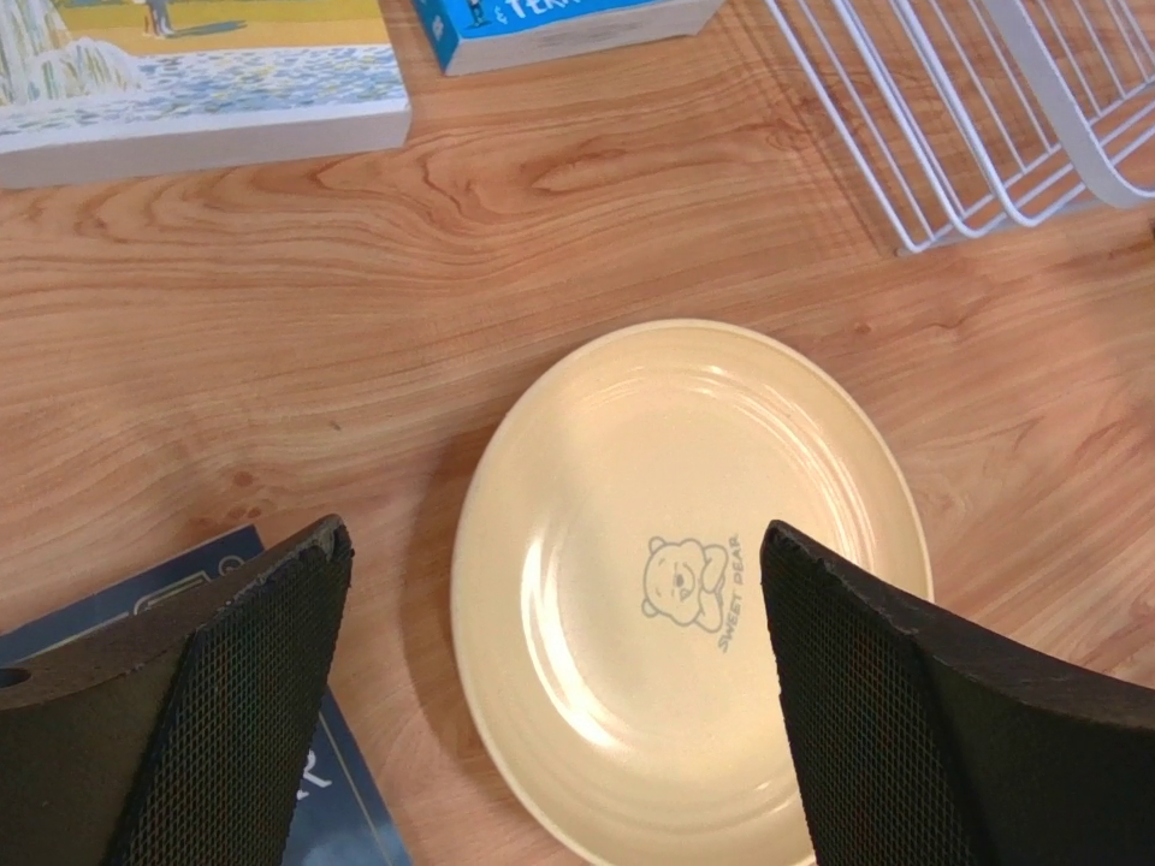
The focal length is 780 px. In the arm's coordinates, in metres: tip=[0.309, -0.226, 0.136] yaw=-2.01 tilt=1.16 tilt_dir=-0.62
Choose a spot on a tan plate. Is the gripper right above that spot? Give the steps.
Tan plate: at (682, 437)
Going straight down, the gripper lands at: (416, 580)
Error right in the picture ≈ 0.097 m
Error up in the picture ≈ 0.057 m
Picture right, in the arm's axes = (cos(yaw), sin(yaw)) = (cos(-2.01), sin(-2.01)) = (-0.425, -0.905)
Picture up, in the arm's axes = (-sin(yaw), cos(yaw)) = (0.905, -0.425)
Move = error right · picture right + error up · picture up = 0.097 · (-0.425, -0.905) + 0.057 · (0.905, -0.425) = (0.010, -0.112) m
Goal = tip + move = (0.309, -0.226) + (0.010, -0.112) = (0.319, -0.338) m
Length of the move = √(0.010² + (-0.112)²) = 0.112 m
Lined up (within 0.02 m)? 0.112 ≥ 0.02, so no
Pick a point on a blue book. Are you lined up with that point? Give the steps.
Blue book: at (339, 831)
Going straight down, the gripper lands at: (416, 580)
Error right in the picture ≈ -0.023 m
Error up in the picture ≈ -0.071 m
Picture right, in the arm's axes = (cos(yaw), sin(yaw)) = (cos(-2.01), sin(-2.01)) = (-0.425, -0.905)
Picture up, in the arm's axes = (-sin(yaw), cos(yaw)) = (0.905, -0.425)
Move = error right · picture right + error up · picture up = -0.023 · (-0.425, -0.905) + (-0.071) · (0.905, -0.425) = (-0.054, 0.051) m
Goal = tip + move = (0.309, -0.226) + (-0.054, 0.051) = (0.255, -0.175) m
Length of the move = √((-0.054)² + 0.051²) = 0.074 m
Lined up (within 0.02 m)? 0.074 ≥ 0.02, so no
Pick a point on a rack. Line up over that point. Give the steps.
Rack: at (1008, 104)
Going straight down, the gripper lands at: (416, 580)
Error right in the picture ≈ 0.322 m
Error up in the picture ≈ 0.276 m
Picture right, in the arm's axes = (cos(yaw), sin(yaw)) = (cos(-2.01), sin(-2.01)) = (-0.425, -0.905)
Picture up, in the arm's axes = (-sin(yaw), cos(yaw)) = (0.905, -0.425)
Move = error right · picture right + error up · picture up = 0.322 · (-0.425, -0.905) + 0.276 · (0.905, -0.425) = (0.113, -0.409) m
Goal = tip + move = (0.309, -0.226) + (0.113, -0.409) = (0.422, -0.635) m
Length of the move = √(0.113² + (-0.409)²) = 0.424 m
Lined up already (within 0.02 m)? 0.424 ≥ 0.02, so no
